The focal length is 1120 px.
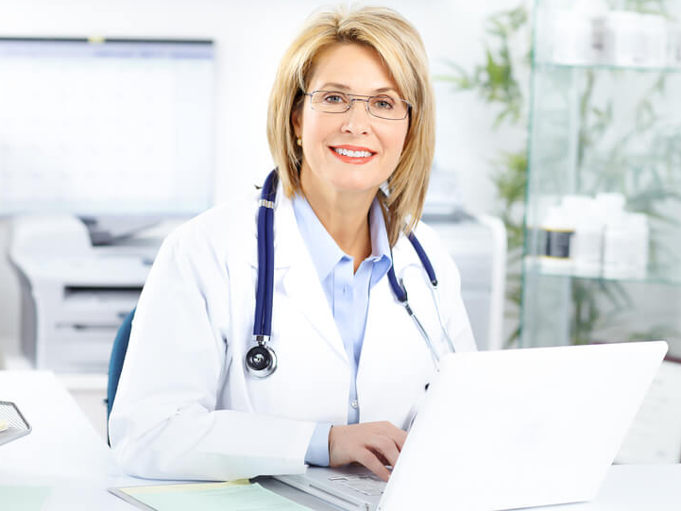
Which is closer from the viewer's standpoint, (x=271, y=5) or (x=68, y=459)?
(x=68, y=459)

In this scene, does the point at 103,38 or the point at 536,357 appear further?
the point at 103,38

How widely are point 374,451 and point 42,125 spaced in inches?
97.8

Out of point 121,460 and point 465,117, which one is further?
point 465,117

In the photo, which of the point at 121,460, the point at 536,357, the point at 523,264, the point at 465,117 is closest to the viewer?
the point at 536,357

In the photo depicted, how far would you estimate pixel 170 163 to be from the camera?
3859 millimetres

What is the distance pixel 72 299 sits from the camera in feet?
11.1

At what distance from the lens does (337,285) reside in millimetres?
1889

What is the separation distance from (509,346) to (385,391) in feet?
7.31

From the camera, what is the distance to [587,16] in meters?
3.13

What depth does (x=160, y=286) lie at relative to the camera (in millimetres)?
1688

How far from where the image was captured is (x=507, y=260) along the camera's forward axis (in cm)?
399

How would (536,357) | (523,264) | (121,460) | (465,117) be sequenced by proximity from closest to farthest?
(536,357), (121,460), (523,264), (465,117)

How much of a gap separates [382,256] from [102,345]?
1696 mm

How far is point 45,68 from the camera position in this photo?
3.74m

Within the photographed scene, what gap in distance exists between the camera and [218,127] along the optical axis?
3.88 m

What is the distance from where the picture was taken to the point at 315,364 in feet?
5.79

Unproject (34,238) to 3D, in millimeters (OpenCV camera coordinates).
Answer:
(-920, -51, 3426)

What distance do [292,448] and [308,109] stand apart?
0.60m

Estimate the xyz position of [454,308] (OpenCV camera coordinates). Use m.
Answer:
(0.21, 0.10, 2.03)

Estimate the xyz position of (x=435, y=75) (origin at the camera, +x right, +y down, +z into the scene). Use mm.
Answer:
(336, -635, 3942)

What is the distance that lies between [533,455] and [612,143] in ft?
6.44

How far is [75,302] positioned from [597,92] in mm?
1647
